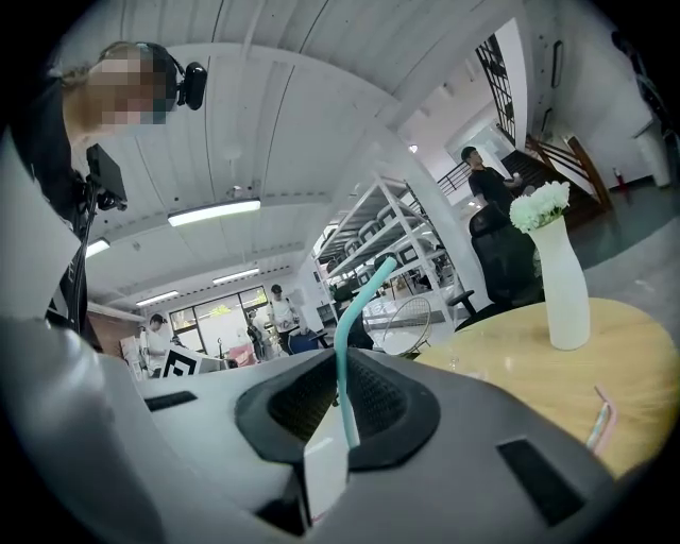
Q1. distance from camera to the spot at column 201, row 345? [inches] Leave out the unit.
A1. 147.2

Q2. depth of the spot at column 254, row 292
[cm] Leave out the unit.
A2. 489.6

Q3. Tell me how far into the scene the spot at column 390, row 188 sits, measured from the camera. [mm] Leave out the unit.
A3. 1604

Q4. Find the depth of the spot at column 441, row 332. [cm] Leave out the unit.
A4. 163.8

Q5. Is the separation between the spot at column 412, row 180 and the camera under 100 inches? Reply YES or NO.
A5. YES.

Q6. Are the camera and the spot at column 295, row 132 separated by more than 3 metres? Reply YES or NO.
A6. NO.

